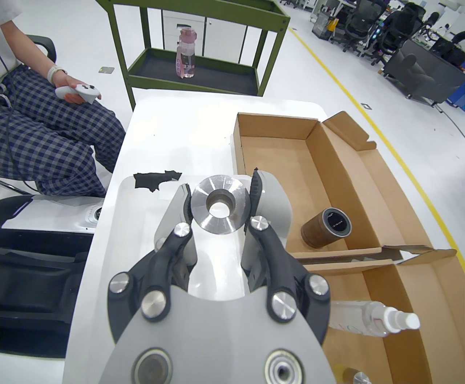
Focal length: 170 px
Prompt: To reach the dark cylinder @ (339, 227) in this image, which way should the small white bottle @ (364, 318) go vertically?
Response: Up

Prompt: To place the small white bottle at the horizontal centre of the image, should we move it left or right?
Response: Left

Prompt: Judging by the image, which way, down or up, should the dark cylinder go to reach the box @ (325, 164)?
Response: Up

